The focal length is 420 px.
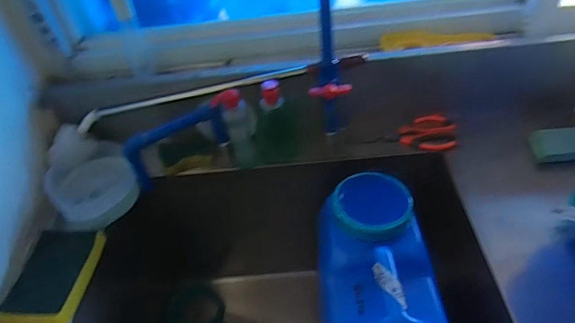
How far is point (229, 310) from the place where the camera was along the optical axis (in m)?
1.052

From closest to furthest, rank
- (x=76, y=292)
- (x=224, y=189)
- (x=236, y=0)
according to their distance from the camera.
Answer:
1. (x=76, y=292)
2. (x=236, y=0)
3. (x=224, y=189)

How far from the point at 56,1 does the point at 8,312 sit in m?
0.521

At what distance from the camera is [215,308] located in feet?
3.284

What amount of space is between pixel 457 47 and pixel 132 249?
2.434 ft

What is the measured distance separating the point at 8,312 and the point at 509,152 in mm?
819

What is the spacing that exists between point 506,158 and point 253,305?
69.3 centimetres

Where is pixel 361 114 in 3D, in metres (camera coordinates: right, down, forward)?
(0.136, -0.087, 0.765)

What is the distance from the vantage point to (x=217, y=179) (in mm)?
1020

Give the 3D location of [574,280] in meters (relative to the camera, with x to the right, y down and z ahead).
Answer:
(0.423, 0.176, 0.614)

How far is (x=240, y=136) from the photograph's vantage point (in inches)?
28.80

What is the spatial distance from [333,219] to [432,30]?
0.436m

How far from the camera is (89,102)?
2.453 feet

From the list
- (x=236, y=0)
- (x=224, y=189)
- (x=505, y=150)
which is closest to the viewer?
(x=505, y=150)

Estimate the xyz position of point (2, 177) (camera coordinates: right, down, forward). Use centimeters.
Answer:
(-42.8, 2.4, 62.5)

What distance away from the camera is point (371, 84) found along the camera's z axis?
73.7 cm

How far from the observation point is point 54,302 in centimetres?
56.6

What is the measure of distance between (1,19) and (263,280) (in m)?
0.787

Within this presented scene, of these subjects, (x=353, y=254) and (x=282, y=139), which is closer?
(x=353, y=254)

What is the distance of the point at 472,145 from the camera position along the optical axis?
756mm

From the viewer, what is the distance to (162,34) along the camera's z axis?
764 mm

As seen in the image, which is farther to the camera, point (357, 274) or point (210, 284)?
point (210, 284)
